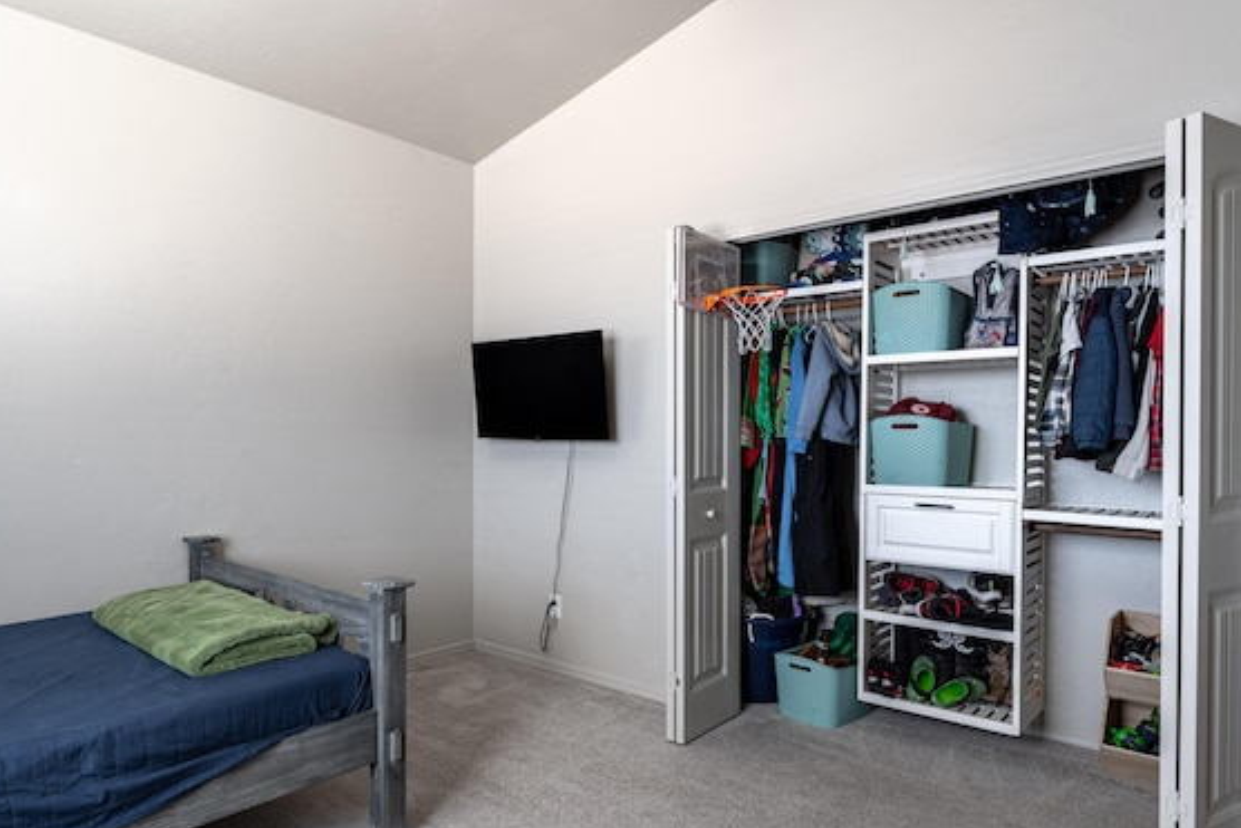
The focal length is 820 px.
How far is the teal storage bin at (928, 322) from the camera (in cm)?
318.6
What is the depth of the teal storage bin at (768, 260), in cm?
365.8
